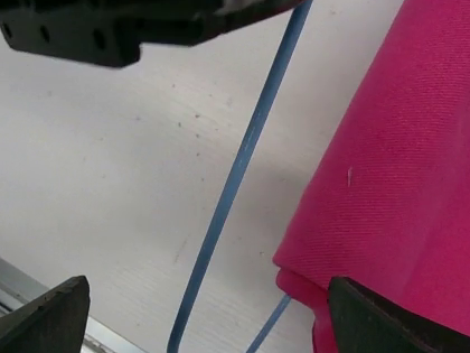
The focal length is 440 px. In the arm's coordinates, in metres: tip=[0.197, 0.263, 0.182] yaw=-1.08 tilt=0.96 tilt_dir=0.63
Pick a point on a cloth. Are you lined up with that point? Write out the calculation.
Cloth: at (433, 128)
Spot straight below the gripper: (257, 277)
Offset right in the picture ≈ 0.094 m
Offset up in the picture ≈ 0.070 m
Picture right, in the arm's axes = (cos(yaw), sin(yaw)) = (cos(-1.08), sin(-1.08)) = (0.471, -0.882)
Picture up, in the arm's axes = (-sin(yaw), cos(yaw)) = (0.882, 0.471)
Move = offset right × picture right + offset up × picture up = 0.094 × (0.471, -0.882) + 0.070 × (0.882, 0.471) = (0.106, -0.050) m
New position = tip + move = (0.197, 0.263) + (0.106, -0.050) = (0.303, 0.213) m
Distance to move = √(0.106² + (-0.050)²) = 0.117 m
Lined up (within 0.02 m)? 0.117 ≥ 0.02, so no
